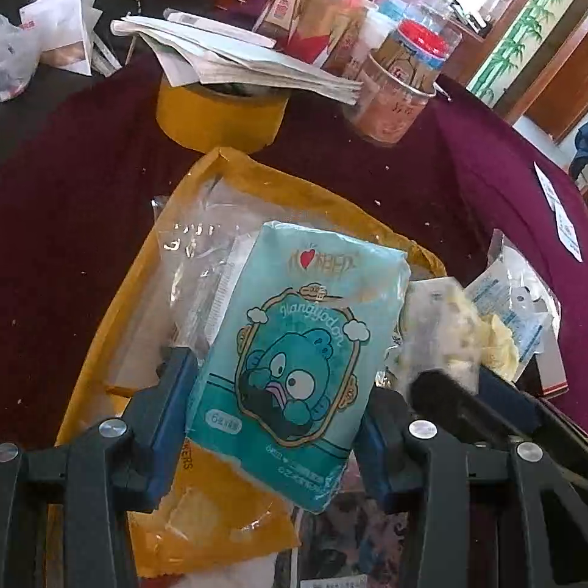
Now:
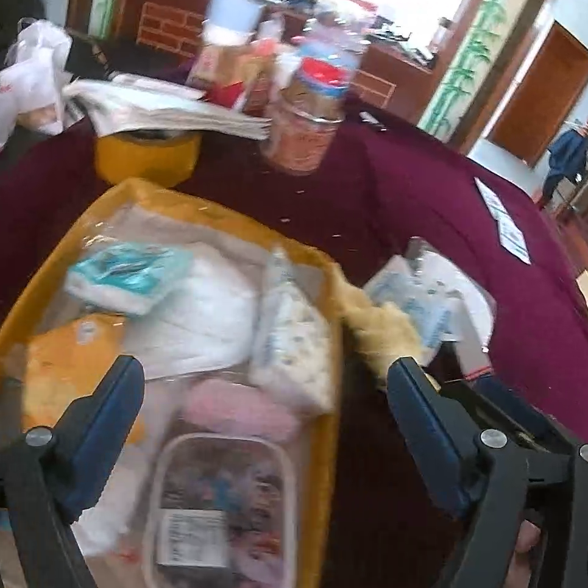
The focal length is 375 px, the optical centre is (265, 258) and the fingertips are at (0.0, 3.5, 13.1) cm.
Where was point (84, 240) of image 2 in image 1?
[173, 223]
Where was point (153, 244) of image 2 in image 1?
[252, 230]
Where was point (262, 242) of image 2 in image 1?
[368, 234]
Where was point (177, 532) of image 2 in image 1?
out of view
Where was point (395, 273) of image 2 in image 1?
[495, 279]
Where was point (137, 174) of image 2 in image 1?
[222, 139]
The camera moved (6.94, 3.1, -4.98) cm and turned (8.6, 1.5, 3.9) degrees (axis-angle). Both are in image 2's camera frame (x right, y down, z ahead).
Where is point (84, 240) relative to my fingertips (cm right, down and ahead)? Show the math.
Match in image 1: (173, 223)
Lens distortion: too large to triangulate
Depth by eye ≈ 23.0 cm
Right of the camera ≈ -12.1 cm
Down from the camera ≈ -1.2 cm
From the fingertips = (right, down, depth) - fingertips = (-12.1, -1.2, 23.0) - (0.0, 3.5, 13.1) = (-12.1, -4.7, 9.9) cm
Is that point where the fingertips would close? no
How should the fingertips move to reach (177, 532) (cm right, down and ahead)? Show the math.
Match in image 1: out of view, so can't triangulate
Depth by eye ≈ 13.1 cm
Right of the camera ≈ -3.9 cm
Down from the camera ≈ 12.2 cm
From the fingertips = (right, down, depth) - fingertips = (-3.9, 12.2, 13.1) - (0.0, 3.5, 13.1) = (-3.9, 8.7, 0.0) cm
Is that point where the fingertips would close? no
